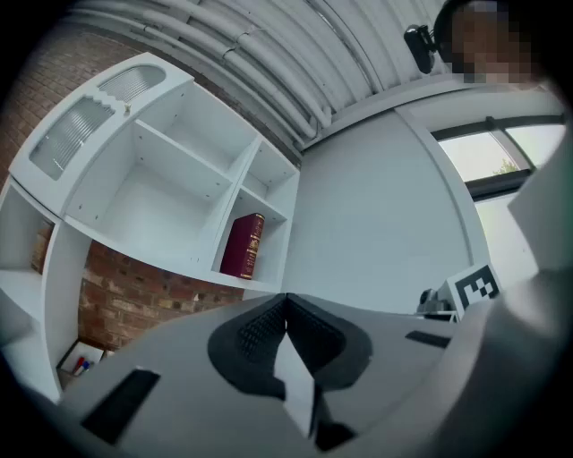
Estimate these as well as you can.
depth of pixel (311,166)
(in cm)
127.5 cm
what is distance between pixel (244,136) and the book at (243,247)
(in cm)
52.9 cm
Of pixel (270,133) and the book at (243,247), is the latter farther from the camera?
nope
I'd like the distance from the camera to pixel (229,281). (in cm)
37.3 cm
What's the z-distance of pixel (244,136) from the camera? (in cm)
56.4 cm
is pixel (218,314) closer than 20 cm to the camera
yep
